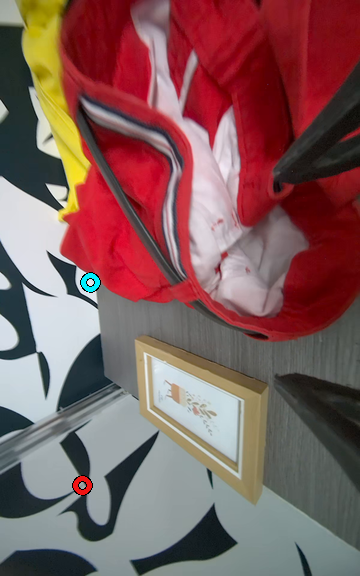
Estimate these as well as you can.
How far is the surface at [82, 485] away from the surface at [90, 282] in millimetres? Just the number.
348
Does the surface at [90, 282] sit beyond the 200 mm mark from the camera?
yes
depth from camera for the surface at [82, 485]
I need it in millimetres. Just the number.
315
